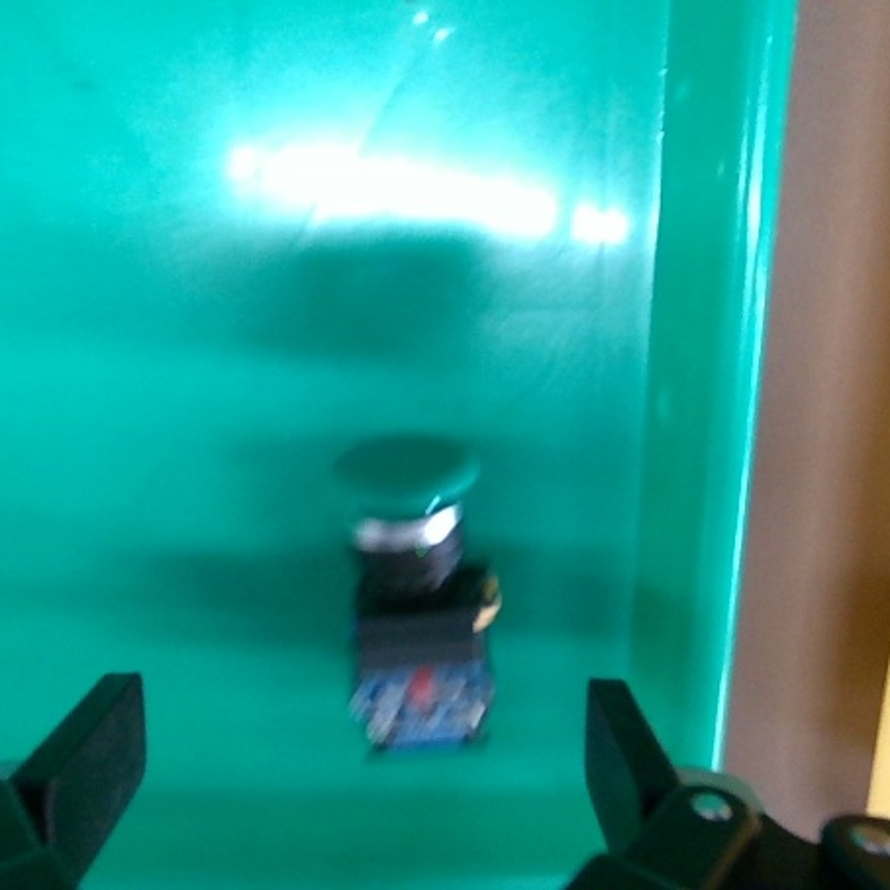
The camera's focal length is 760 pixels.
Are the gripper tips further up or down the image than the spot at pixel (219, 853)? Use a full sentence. In the image, the gripper tips appear further up.
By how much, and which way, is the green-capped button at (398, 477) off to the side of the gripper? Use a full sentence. Laterally, the green-capped button at (398, 477) lies away from the gripper tips by 0.5 cm to the right.
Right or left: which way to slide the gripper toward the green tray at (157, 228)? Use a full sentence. The side of the gripper that the green tray at (157, 228) is on is the left.
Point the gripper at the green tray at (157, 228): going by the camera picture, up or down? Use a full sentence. Going by the hand-eye camera, the hand must shift toward the green tray at (157, 228) up.
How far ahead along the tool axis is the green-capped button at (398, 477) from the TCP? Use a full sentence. The green-capped button at (398, 477) lies ahead of the gripper tips, along the gripper axis, by 5.3 cm.
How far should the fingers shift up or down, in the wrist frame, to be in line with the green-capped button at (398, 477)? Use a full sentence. The vertical component of the green-capped button at (398, 477)'s offset from the gripper axis, in the wrist image, is 3.9 cm up.
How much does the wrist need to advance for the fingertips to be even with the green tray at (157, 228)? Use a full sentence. Depth-wise, along the approach, the green tray at (157, 228) lies in front of the fingers by 4.7 cm.
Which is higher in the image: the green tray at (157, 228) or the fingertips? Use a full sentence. In the image, the green tray at (157, 228) appears higher than the fingertips.
